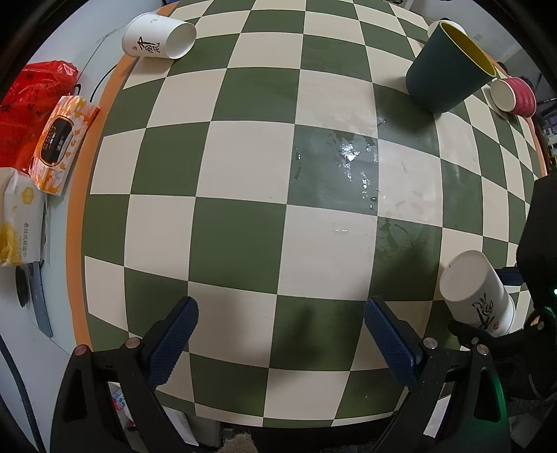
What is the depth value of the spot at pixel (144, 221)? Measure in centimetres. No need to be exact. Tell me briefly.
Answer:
It's 17 cm away.
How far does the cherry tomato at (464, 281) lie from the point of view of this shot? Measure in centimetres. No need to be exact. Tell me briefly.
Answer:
No cherry tomato in view, so I can't say.
